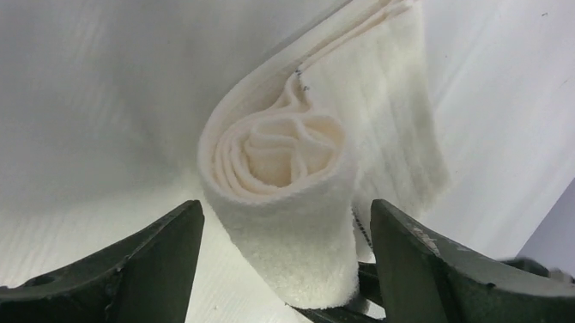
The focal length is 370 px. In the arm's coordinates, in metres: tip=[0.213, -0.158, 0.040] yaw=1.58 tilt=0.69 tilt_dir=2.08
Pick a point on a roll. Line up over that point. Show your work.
Roll: at (281, 169)
Where the gripper would land: (285, 208)
Offset right in the image: about 0.000 m
Offset up in the image: about 0.017 m
Image right, in the arm's axes = (cos(yaw), sin(yaw)) = (cos(1.58), sin(1.58)) = (-0.009, 1.000)
Image up, in the arm's axes = (-sin(yaw), cos(yaw)) = (-1.000, -0.009)
Move = offset right * image right + offset up * image up = 0.000 * (-0.009, 1.000) + 0.017 * (-1.000, -0.009) = (-0.017, 0.000) m
New position = tip + move = (0.213, -0.158) + (-0.017, 0.000) = (0.196, -0.158) m
Distance to move = sqrt((-0.017)^2 + 0.000^2) = 0.017 m
Lined up already (within 0.02 m)? 0.017 < 0.02, so yes
